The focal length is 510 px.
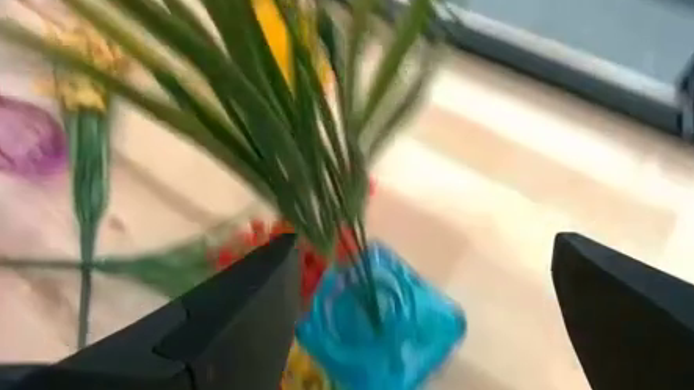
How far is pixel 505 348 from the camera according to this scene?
0.32 meters

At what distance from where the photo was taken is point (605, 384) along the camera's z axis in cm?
8.6

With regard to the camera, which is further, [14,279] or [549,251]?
[14,279]

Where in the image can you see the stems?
[292, 130]

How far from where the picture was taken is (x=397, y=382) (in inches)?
9.24

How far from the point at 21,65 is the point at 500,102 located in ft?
1.56

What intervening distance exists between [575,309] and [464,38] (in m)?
0.37

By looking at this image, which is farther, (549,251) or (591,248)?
(549,251)

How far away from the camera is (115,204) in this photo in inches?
17.07

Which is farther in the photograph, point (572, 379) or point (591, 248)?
point (572, 379)

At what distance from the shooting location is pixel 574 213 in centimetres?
34.6

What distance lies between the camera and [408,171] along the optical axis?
1.278 feet

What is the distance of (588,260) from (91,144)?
17.54 inches

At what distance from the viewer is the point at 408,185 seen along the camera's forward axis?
384 millimetres

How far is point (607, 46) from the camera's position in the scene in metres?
0.43

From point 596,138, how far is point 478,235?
0.389 feet

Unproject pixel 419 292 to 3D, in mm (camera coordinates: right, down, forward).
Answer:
(33, 44, 231)

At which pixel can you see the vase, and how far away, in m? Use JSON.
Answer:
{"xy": [387, 328], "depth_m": 0.226}

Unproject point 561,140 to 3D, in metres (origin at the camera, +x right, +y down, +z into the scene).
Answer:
(0.163, -0.042, 0.372)
